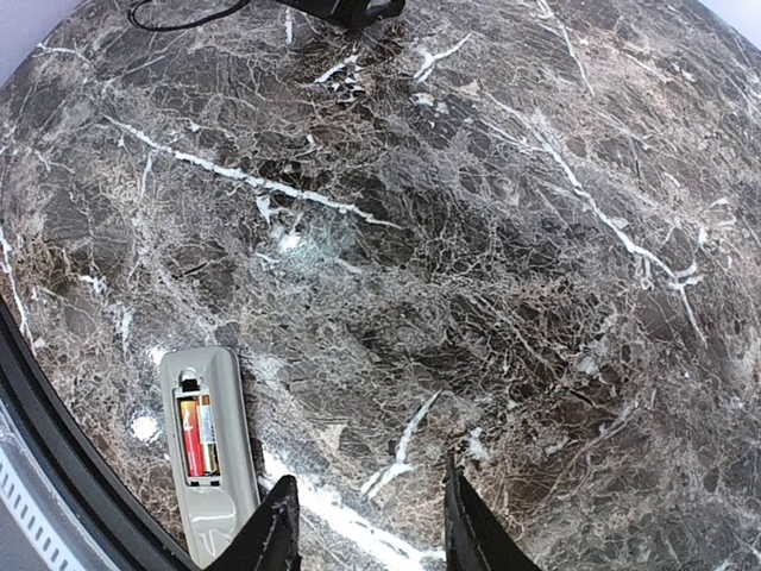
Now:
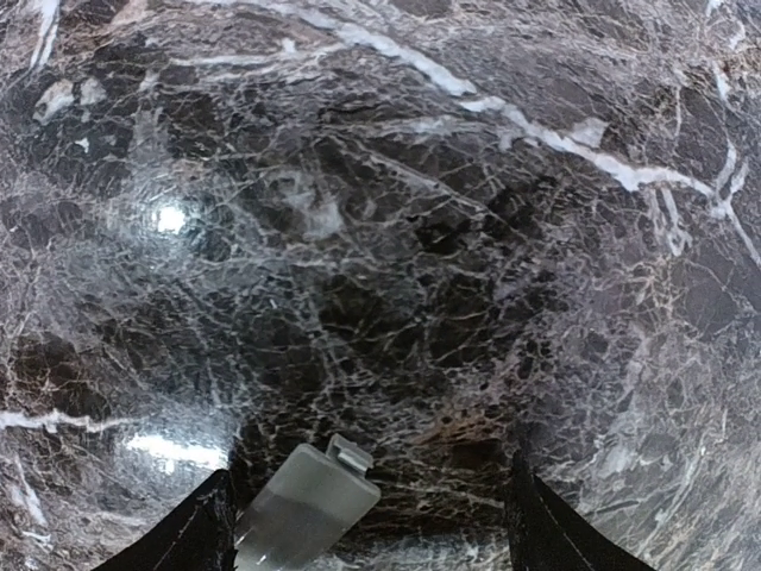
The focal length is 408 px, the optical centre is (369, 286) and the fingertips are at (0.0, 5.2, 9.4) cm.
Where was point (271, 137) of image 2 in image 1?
[506, 165]
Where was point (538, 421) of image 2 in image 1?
[558, 315]
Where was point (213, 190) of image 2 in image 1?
[478, 170]
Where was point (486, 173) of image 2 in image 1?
[573, 215]
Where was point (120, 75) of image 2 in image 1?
[457, 110]
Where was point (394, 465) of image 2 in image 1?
[495, 298]
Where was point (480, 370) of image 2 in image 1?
[544, 278]
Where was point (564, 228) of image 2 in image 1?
[594, 248]
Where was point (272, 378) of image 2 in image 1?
[467, 239]
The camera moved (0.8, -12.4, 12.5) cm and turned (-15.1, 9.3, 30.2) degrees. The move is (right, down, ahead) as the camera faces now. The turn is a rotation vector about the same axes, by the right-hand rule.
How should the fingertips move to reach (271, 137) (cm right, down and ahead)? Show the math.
Match in image 1: (506, 165)
Lens distortion: too large to triangulate
Depth by eye ≈ 9.2 cm
Right of the camera ≈ -2.4 cm
Down from the camera ≈ -3.6 cm
Offset = (right, down, depth) - fingertips = (-2.4, -3.6, 9.2) - (0.0, 5.2, 9.4) = (-2.4, -8.8, -0.2) cm
Between the fingers? no
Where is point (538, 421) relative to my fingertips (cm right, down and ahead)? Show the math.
Match in image 1: (558, 315)
Lens distortion: too large to triangulate
Depth by eye ≈ 9.8 cm
Right of the camera ≈ 4.5 cm
Down from the camera ≈ 3.6 cm
Offset = (right, down, depth) - fingertips = (4.5, 3.6, 9.8) - (0.0, 5.2, 9.4) = (4.5, -1.6, 0.4) cm
Between the fingers? maybe
